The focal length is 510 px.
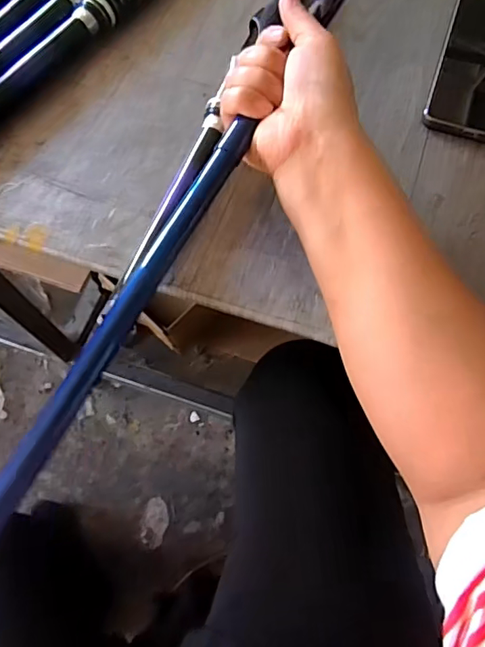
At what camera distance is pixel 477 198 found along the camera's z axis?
0.354 metres

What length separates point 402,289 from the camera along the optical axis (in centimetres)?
25.7

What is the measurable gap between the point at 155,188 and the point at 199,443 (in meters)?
0.790

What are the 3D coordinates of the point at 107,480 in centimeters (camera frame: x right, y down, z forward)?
(-26.3, 30.5, 107.3)

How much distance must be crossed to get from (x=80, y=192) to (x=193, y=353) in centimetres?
81.5

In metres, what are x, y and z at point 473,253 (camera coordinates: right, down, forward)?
(0.160, -0.048, 0.340)

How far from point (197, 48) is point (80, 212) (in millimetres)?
182

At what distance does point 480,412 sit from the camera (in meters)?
0.239

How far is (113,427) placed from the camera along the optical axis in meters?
1.107

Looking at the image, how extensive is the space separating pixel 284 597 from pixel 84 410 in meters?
0.772

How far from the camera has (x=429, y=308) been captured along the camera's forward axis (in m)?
0.253

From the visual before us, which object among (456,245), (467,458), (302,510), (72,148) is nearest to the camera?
(467,458)

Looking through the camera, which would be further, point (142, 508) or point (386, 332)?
point (142, 508)

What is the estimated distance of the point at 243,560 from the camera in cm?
48.3

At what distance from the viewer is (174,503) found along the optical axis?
3.464 feet

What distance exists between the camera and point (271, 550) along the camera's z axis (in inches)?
18.39

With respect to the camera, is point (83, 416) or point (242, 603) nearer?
point (242, 603)

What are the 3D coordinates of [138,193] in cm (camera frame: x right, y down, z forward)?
(-7.5, -9.5, 37.2)

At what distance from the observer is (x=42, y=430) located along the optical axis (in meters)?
0.246

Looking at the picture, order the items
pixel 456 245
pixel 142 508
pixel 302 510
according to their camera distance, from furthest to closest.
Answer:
pixel 142 508
pixel 302 510
pixel 456 245

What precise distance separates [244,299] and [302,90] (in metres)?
0.133

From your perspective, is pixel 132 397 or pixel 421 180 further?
pixel 132 397

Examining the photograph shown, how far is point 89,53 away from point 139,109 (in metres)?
0.072
